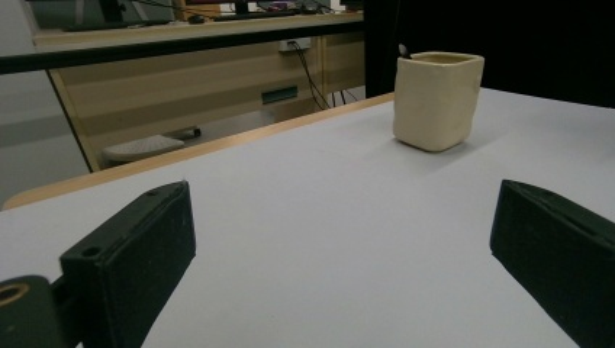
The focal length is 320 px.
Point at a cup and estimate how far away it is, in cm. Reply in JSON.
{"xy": [438, 77], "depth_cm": 34.6}
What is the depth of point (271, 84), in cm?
160.4
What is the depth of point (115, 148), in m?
1.813
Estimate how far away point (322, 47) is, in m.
1.657
